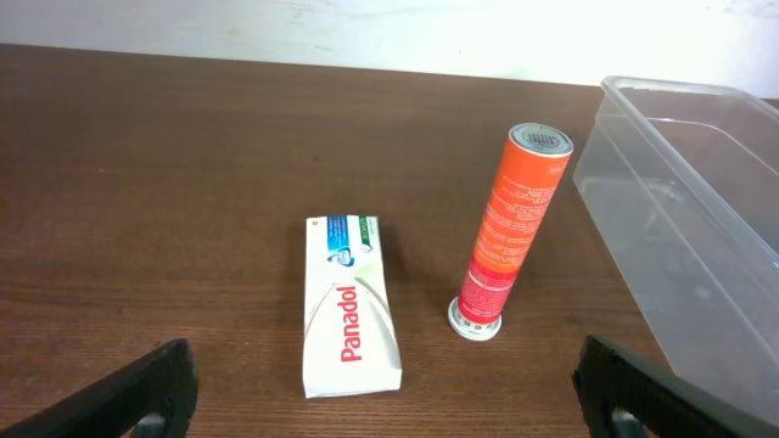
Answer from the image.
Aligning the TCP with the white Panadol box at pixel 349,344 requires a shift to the left.
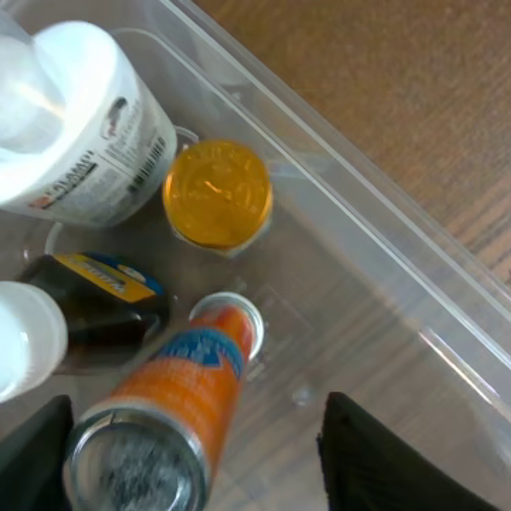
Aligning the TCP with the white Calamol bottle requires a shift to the left.
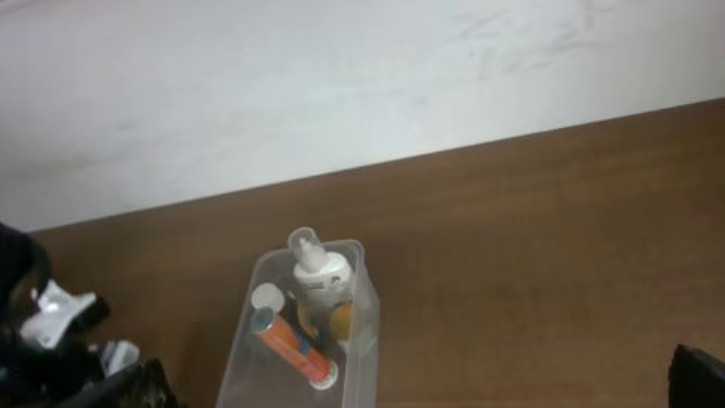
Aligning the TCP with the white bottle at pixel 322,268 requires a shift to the left.
